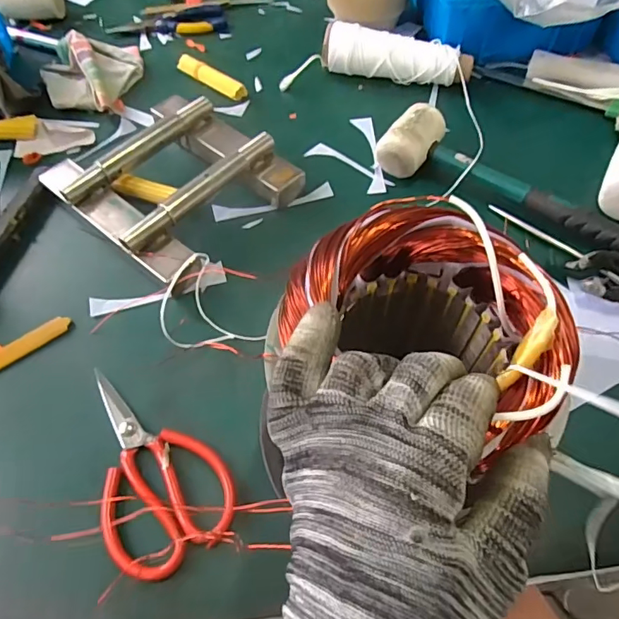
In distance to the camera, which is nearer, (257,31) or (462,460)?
(462,460)

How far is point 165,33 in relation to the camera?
666 millimetres

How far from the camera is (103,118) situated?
573mm

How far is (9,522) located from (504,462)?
320 mm

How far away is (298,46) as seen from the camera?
0.639 m

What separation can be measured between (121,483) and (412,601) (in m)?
0.255

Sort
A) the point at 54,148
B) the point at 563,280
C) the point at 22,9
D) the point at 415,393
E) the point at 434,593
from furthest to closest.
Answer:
the point at 22,9 > the point at 54,148 > the point at 563,280 > the point at 415,393 > the point at 434,593

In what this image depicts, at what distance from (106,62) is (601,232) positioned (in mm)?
576

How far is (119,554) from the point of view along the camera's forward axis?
1.072 feet

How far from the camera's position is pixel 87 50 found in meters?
0.582

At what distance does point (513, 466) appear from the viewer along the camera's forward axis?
0.620ft

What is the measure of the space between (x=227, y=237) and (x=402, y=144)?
18.9cm

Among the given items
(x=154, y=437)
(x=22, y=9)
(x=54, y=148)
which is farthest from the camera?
(x=22, y=9)

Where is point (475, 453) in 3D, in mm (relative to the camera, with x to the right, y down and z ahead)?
(58, 50, 174)

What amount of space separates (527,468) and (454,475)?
40 mm

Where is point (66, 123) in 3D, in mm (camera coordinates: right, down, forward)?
(-276, -211, 566)

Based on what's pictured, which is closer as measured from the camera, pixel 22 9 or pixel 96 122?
pixel 96 122

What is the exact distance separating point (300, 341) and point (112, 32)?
0.663 m

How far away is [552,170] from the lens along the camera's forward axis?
1.647 feet

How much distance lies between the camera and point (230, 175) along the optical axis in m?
0.466

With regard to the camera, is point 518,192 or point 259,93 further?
point 259,93

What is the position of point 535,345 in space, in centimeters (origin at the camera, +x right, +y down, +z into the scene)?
(9.4, 1.5, 20.6)

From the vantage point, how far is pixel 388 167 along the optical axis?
1.634 ft
